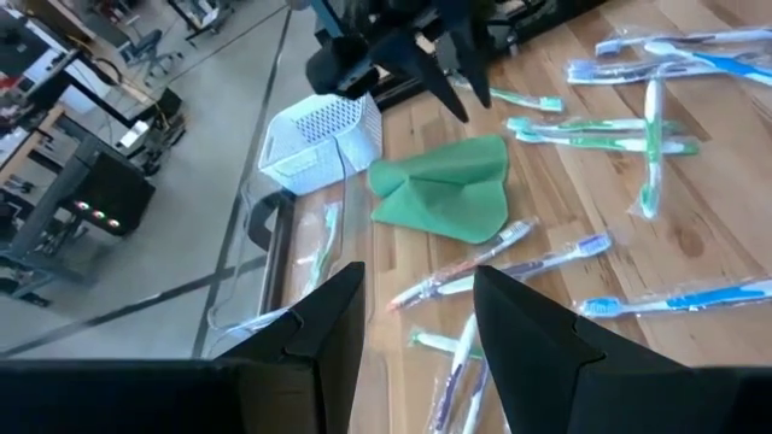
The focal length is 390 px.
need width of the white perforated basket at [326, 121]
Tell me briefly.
Close to 211 mm.
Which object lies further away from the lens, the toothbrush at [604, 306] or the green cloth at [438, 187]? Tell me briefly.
My answer is the green cloth.
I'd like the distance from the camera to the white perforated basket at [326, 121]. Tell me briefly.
Its depth is about 706 mm.
